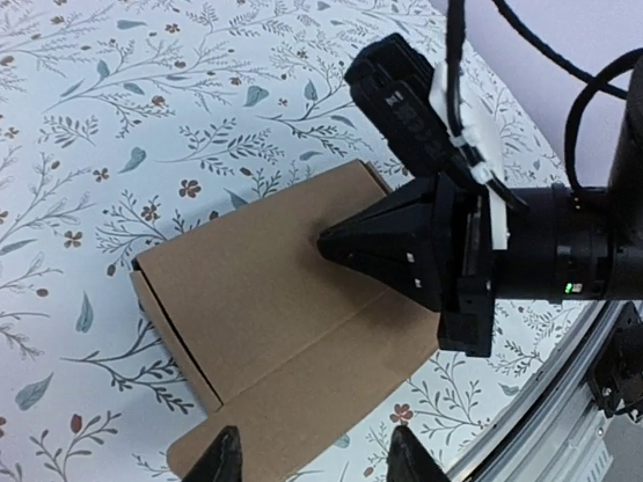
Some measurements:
What's the camera depth reading for the paper box @ column 272, row 318 in mm? Answer: I'd estimate 207 mm.
What's the camera depth reading for the spot at column 169, row 343 in mm? Answer: I'd estimate 188 mm.
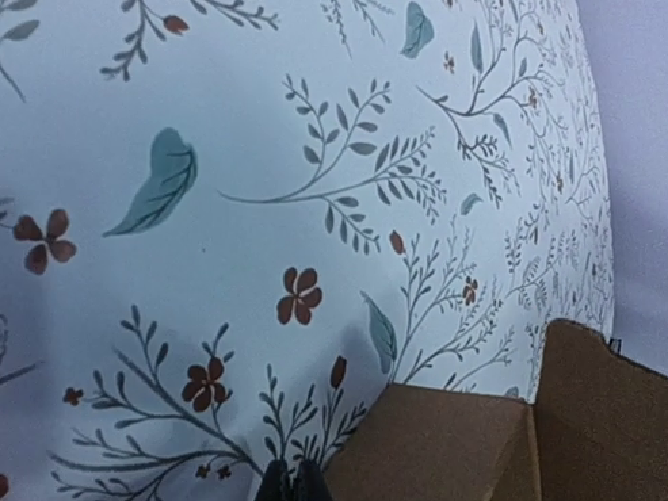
What's the camera depth reading for the spot at column 342, row 366 in mm? Answer: I'd estimate 138 mm.
What's the camera depth reading for the spot at column 64, row 406 in mm? Answer: I'd estimate 77 mm.
